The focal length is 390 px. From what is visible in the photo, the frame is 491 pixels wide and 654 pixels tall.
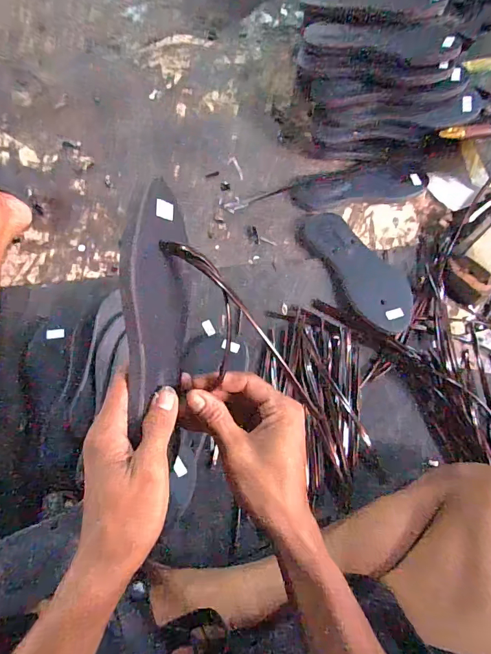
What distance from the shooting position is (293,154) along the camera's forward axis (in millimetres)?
723

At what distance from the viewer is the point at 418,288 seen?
0.61m

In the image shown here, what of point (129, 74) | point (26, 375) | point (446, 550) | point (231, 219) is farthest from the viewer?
point (129, 74)

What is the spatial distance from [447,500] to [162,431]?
335 millimetres

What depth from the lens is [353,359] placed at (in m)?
0.57

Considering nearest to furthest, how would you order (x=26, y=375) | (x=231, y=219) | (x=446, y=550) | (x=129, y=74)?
(x=446, y=550), (x=26, y=375), (x=231, y=219), (x=129, y=74)

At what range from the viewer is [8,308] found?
573mm

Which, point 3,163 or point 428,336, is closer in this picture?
point 428,336

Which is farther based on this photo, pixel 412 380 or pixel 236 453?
pixel 412 380

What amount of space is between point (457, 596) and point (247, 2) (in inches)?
43.17

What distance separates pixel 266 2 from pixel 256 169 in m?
0.44

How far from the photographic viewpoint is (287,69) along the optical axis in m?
0.79

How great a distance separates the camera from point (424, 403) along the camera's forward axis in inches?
22.06

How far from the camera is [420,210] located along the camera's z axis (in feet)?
2.24

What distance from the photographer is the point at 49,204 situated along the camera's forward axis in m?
0.68

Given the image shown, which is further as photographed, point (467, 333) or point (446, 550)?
point (467, 333)

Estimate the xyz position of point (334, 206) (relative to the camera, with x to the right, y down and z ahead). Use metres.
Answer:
(0.157, -0.212, 0.693)

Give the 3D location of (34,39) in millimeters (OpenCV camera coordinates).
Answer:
(-437, -596, 812)

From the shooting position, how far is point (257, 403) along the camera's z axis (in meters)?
0.33

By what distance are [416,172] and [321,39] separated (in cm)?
29.2

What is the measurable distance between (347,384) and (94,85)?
2.421 feet

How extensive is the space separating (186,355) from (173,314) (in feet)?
0.21

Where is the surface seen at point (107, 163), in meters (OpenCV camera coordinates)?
(-0.250, -0.296, 0.711)
